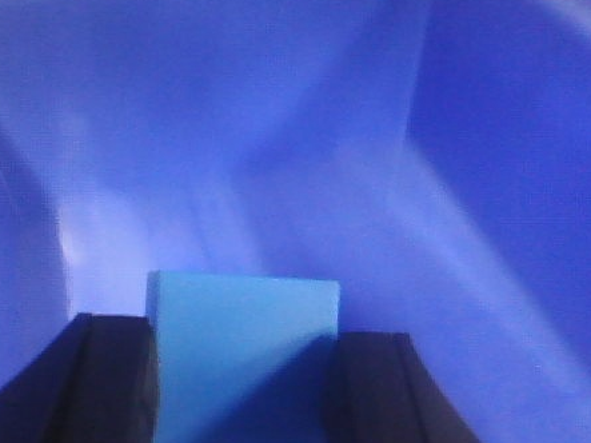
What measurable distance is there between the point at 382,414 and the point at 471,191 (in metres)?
0.384

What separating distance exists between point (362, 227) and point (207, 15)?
0.175m

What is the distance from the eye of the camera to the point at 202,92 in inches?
17.14

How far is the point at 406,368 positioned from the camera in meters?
0.100

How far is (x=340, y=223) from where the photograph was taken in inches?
18.37

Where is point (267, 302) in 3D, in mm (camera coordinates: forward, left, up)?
(116, 5, -14)

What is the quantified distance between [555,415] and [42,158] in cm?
34.1

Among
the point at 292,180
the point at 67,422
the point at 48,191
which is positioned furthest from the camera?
the point at 292,180

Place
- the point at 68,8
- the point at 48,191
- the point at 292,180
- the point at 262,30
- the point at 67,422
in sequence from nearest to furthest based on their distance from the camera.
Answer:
the point at 67,422 < the point at 68,8 < the point at 262,30 < the point at 48,191 < the point at 292,180

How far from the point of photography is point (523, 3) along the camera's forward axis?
36.8 cm

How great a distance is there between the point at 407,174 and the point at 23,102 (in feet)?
0.898

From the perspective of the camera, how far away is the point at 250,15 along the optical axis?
410 millimetres

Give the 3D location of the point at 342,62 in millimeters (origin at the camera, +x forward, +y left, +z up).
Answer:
(458, -31, 109)

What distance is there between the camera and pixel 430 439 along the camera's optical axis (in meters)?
0.085

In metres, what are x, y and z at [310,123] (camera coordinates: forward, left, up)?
(0.487, -0.010, 0.072)

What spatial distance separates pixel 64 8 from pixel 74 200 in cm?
14.6

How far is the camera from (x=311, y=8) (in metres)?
0.422

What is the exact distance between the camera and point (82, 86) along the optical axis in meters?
0.399

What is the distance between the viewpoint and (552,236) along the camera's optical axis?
0.387 m

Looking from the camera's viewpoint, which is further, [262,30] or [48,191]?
[48,191]

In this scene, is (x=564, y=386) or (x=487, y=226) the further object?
(x=487, y=226)

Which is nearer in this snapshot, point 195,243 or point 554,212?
point 554,212

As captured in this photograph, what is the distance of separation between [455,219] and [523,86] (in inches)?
4.48
